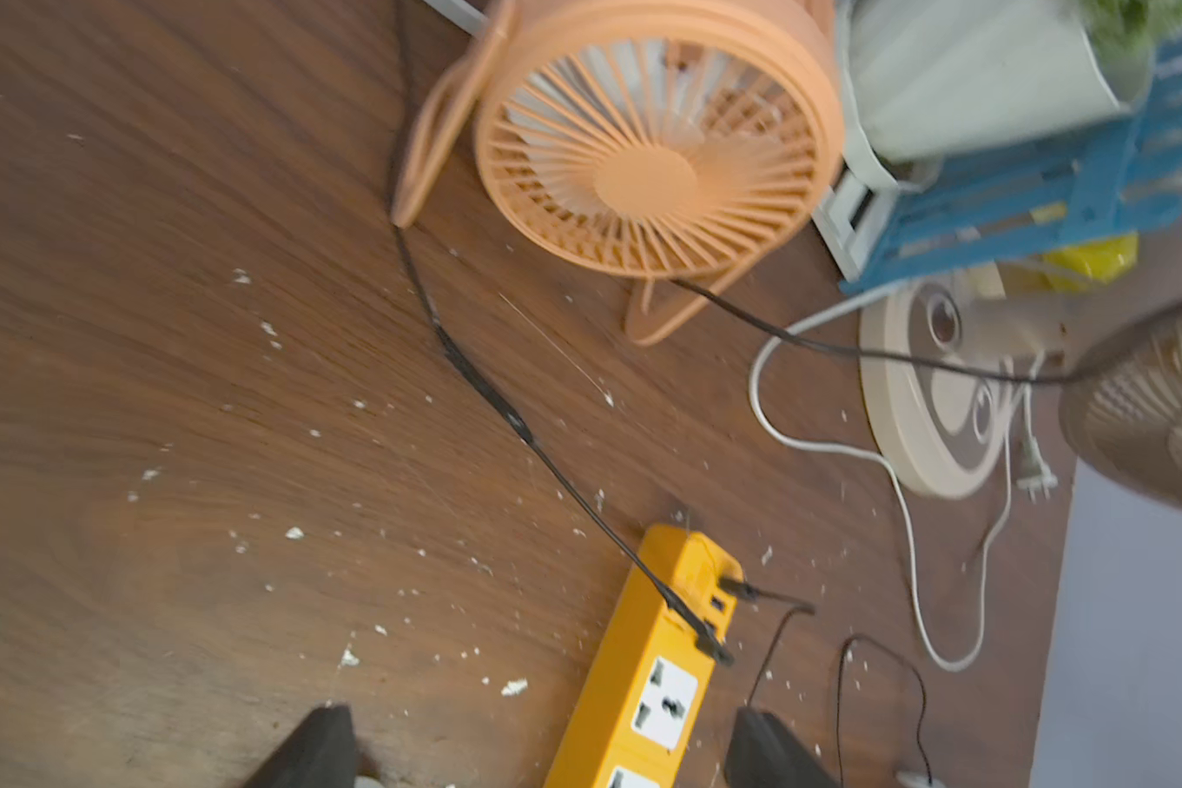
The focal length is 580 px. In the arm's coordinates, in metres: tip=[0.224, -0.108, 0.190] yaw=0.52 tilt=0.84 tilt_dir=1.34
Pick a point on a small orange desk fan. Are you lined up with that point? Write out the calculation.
Small orange desk fan: at (649, 140)
Going straight down, the gripper lands at: (278, 560)
Offset right in the image ~ 0.091 m
Offset up in the image ~ 0.140 m
Image right, in the arm's axes = (cos(yaw), sin(yaw)) = (cos(0.52), sin(0.52)) = (0.868, 0.497)
Image up, in the arm's axes = (-sin(yaw), cos(yaw)) = (-0.497, 0.868)
Move = offset right * image right + offset up * image up = 0.091 * (0.868, 0.497) + 0.140 * (-0.497, 0.868) = (0.009, 0.167) m
Target = tip + move = (0.224, -0.108) + (0.009, 0.167) = (0.233, 0.059) m
Distance to move = sqrt(0.009**2 + 0.167**2) = 0.167 m
Lined up (within 0.02 m)? 0.167 >= 0.02, so no
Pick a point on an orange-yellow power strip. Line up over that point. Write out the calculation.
Orange-yellow power strip: at (637, 712)
Going straight down, the gripper lands at: (278, 560)
Offset right in the image ~ 0.153 m
Offset up in the image ~ -0.076 m
Image right, in the arm's axes = (cos(yaw), sin(yaw)) = (cos(0.52), sin(0.52)) = (0.868, 0.497)
Image up, in the arm's axes = (-sin(yaw), cos(yaw)) = (-0.497, 0.868)
Move = offset right * image right + offset up * image up = 0.153 * (0.868, 0.497) + (-0.076) * (-0.497, 0.868) = (0.171, 0.010) m
Target = tip + move = (0.224, -0.108) + (0.171, 0.010) = (0.395, -0.098) m
Distance to move = sqrt(0.171**2 + 0.010**2) = 0.171 m
Lined up to begin with (within 0.02 m)? 0.171 >= 0.02, so no
